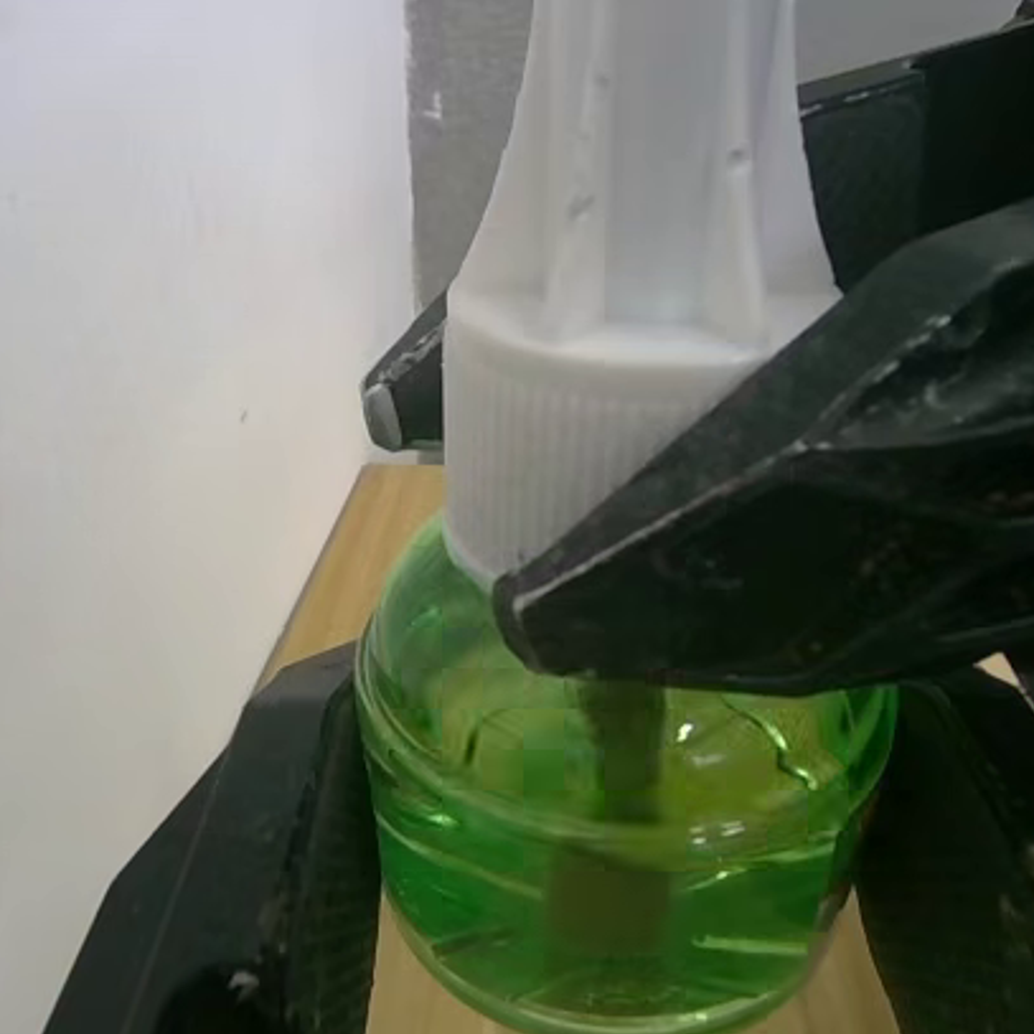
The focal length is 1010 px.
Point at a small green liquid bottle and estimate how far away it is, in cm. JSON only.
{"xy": [616, 859], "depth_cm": 6.7}
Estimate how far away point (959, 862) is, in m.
0.07
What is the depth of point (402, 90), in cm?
62.0
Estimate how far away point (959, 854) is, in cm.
6.6
